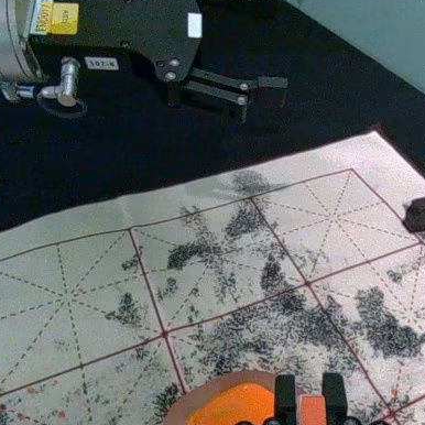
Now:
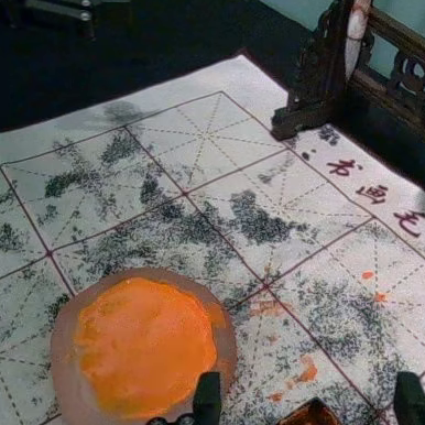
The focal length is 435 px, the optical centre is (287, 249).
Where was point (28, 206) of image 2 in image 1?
[150, 276]
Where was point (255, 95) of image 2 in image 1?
[387, 176]
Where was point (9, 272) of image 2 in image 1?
[123, 348]
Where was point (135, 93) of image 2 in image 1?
[265, 163]
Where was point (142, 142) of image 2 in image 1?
[267, 218]
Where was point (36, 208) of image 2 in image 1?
[158, 280]
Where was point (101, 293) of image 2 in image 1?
[214, 397]
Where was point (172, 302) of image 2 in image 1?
hidden
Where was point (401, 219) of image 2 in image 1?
out of view
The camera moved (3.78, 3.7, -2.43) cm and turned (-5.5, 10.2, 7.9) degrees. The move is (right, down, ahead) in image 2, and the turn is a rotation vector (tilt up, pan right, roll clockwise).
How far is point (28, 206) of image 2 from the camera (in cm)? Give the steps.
Same point in image 1: (150, 276)
Lens distortion: small
With the camera's turn undone = (150, 276) rotated by (5.5, -10.2, -7.9) degrees = (62, 260)
Parallax in y = 260 - 206 = 54 px
Pixels from centre = 260 - 249 = 11 px
Depth = (focal length * move down - pixels from centre * move ahead) / parallax = (435 * 3.7 - 11 * (-2.43)) / 54 = (1609.5 - (-26.73)) / 54 = 1636.23 / 54 = 30.3 cm
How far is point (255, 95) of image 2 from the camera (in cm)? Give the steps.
Same point in image 1: (387, 176)
Lens distortion: small
With the camera's turn undone = (387, 176) rotated by (5.5, -10.2, -7.9) degrees = (296, 127)
Parallax in x = 296 - 255 = 41 px
Pixels from centre = 296 - 287 = 9 px
Depth = (focal length * move right - pixels from centre * move ahead) / parallax = (435 * 3.78 - 9 * (-2.43)) / 41 = (1644.3 - (-21.87)) / 41 = 1666.17 / 41 = 40.6 cm
